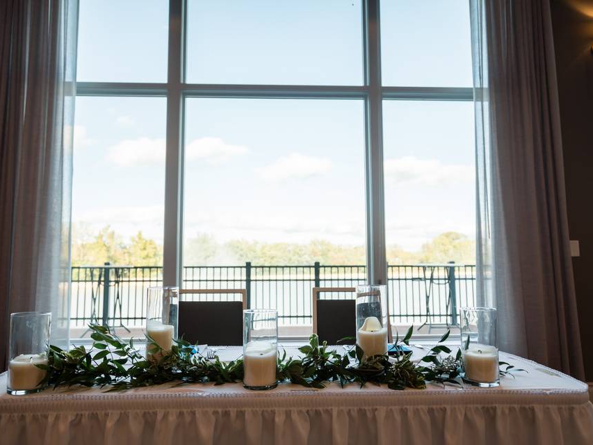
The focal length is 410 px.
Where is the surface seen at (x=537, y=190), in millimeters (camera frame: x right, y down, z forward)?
(1661, -218, 2850)

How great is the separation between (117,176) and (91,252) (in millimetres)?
608

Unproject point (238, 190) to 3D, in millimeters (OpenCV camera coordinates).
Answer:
(-479, -268, 3367)

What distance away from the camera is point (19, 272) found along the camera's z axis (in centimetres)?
258

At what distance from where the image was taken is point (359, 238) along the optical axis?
3.25 m

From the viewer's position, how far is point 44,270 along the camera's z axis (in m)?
2.63

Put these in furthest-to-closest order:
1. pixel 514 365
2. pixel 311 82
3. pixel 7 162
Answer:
pixel 311 82
pixel 7 162
pixel 514 365

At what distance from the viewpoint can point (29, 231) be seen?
2.61 metres

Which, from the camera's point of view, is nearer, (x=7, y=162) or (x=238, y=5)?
(x=7, y=162)

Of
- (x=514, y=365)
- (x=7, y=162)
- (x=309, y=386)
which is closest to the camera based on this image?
(x=309, y=386)

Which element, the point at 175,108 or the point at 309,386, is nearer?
the point at 309,386

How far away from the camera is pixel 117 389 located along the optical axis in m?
1.12

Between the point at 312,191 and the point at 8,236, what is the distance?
2.20m

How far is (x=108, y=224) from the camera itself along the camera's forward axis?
10.1 ft

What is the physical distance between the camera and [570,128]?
120 inches

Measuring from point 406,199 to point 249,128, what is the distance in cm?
137

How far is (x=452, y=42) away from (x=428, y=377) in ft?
9.70

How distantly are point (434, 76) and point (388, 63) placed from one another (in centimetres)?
39

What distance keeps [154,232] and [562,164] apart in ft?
9.73

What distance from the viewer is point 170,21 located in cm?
310

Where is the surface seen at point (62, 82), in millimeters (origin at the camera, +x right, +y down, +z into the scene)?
(-1611, -966, 2773)

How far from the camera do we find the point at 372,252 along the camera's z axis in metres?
3.12
